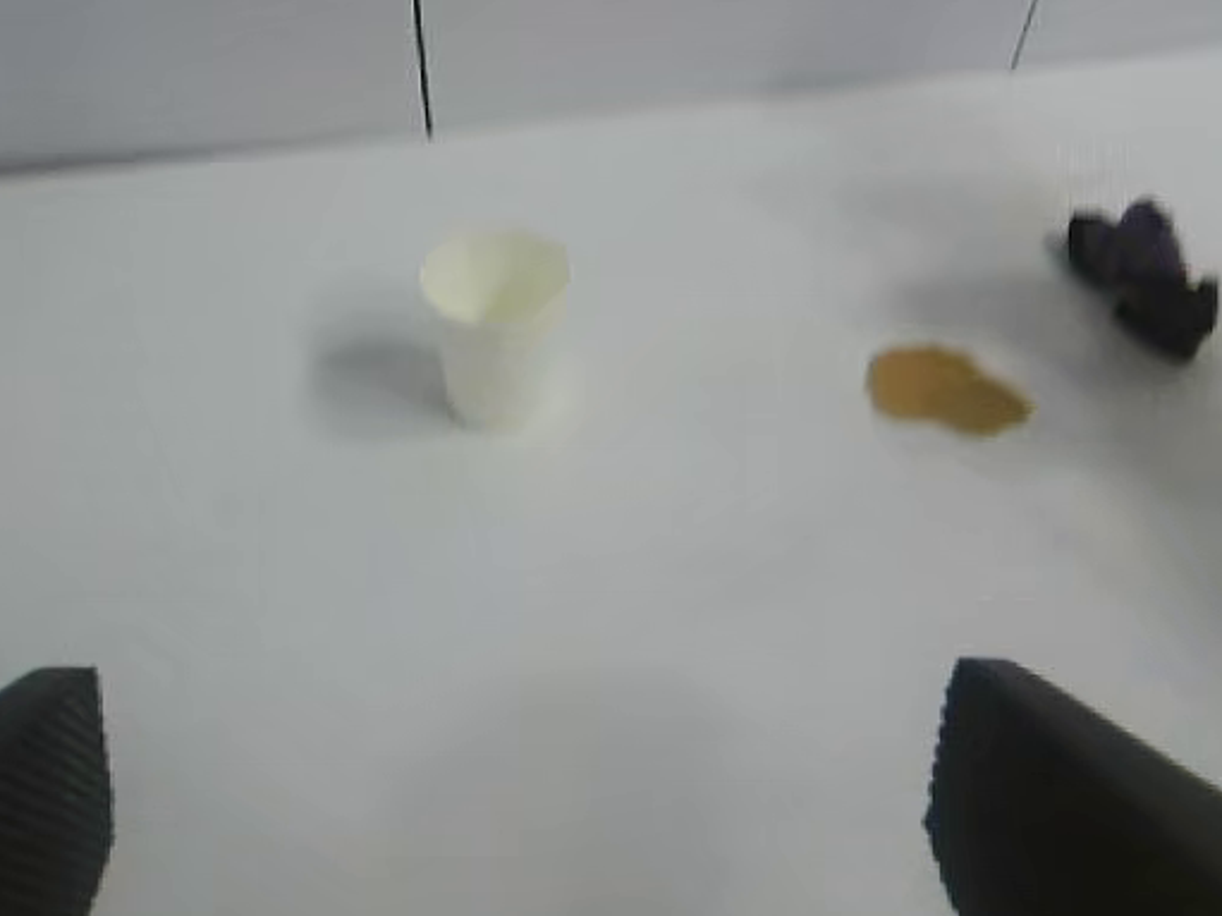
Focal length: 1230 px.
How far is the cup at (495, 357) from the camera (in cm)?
57.7
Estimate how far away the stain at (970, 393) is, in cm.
58.9
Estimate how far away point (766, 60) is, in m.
0.809
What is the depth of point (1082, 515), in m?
0.556
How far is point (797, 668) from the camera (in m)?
0.498
